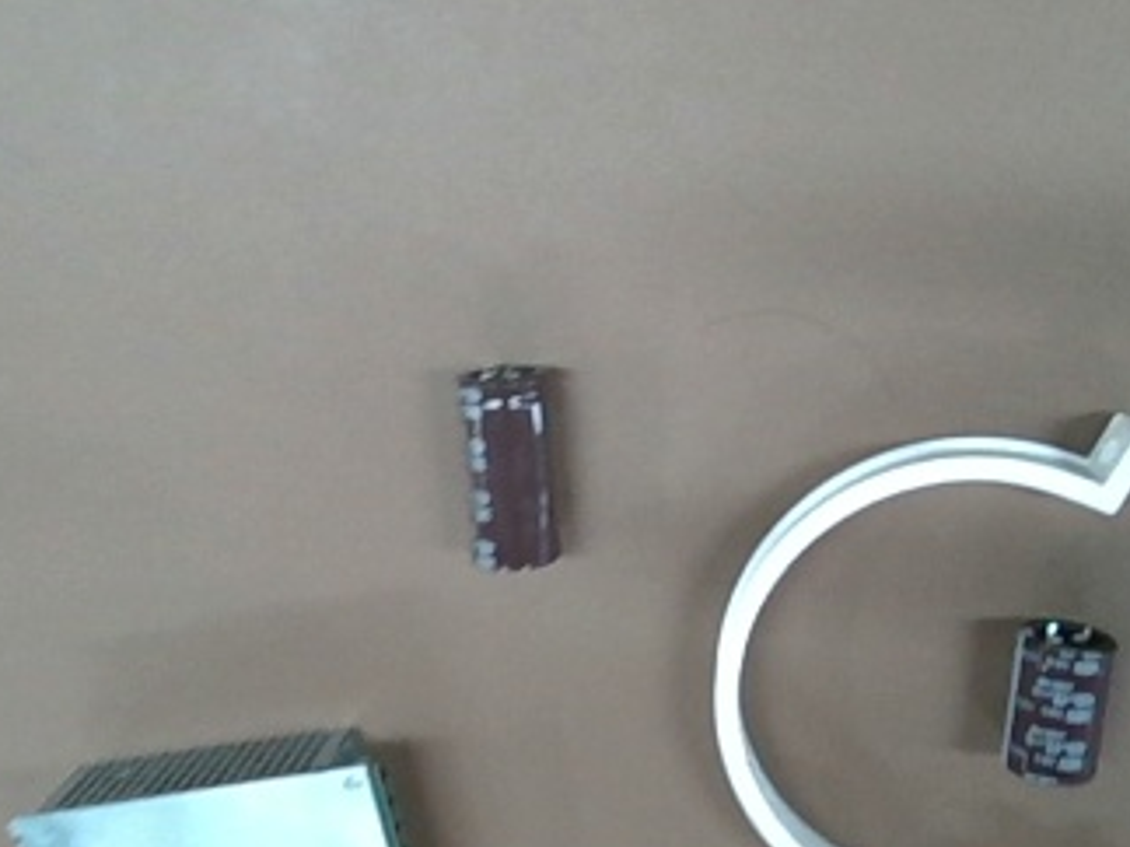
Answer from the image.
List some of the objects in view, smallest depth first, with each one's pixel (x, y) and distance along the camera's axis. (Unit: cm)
black cylindrical capacitor: [1061, 684], 42.0 cm
black cylindrical capacitor: [505, 411], 42.2 cm

